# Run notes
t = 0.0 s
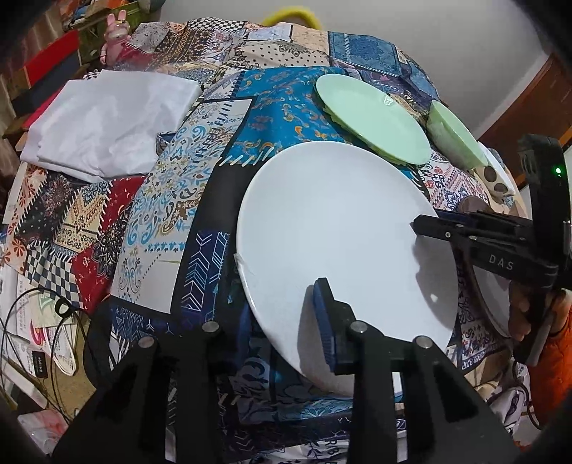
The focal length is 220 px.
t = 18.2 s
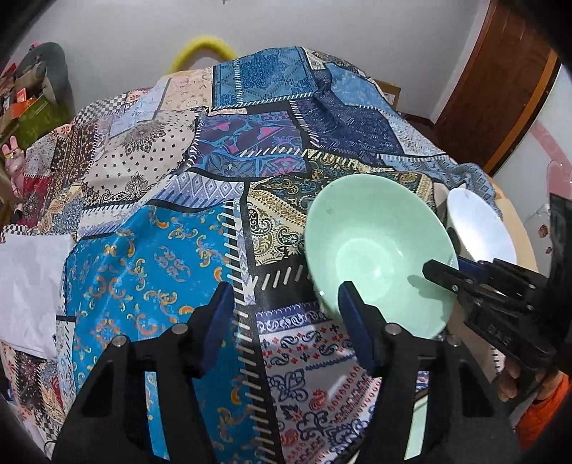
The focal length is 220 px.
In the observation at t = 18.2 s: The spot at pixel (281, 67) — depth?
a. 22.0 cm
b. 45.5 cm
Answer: b.
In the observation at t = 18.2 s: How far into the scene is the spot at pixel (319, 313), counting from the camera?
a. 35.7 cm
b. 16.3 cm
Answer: b.
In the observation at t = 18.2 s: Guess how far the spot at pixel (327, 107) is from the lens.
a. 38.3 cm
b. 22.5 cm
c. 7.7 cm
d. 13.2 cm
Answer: a.
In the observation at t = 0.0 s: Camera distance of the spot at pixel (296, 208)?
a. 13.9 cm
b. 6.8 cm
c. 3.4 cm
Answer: a.
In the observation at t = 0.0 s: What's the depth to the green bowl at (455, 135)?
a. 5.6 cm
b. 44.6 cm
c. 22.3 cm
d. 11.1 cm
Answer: c.
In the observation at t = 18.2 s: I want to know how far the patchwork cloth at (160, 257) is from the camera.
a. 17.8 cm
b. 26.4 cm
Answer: a.
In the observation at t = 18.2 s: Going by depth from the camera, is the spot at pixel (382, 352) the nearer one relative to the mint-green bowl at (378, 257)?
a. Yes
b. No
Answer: a.
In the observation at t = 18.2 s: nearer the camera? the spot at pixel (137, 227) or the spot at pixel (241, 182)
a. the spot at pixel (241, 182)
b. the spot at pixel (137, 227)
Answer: b.
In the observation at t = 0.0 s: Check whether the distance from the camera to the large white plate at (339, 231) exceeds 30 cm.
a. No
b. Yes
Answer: a.
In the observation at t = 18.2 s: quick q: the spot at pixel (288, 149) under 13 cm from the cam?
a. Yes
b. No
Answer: b.
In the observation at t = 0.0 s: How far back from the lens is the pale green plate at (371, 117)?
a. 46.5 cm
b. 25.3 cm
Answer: b.
